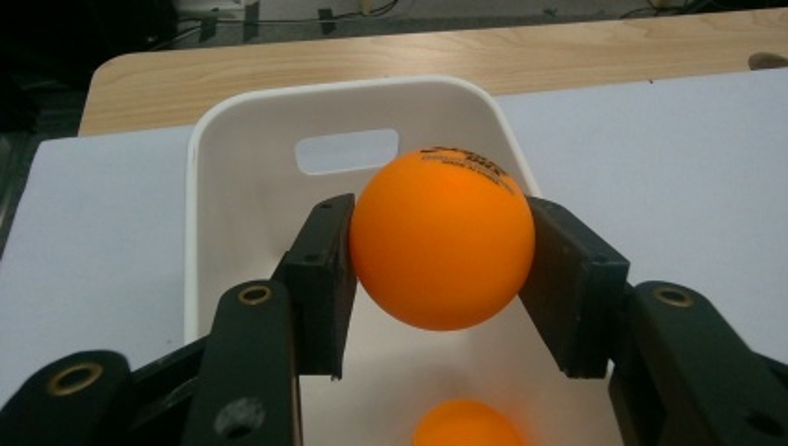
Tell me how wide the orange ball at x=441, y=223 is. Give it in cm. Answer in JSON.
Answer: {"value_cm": 4.0}
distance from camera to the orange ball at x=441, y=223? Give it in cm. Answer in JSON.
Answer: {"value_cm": 8.1}
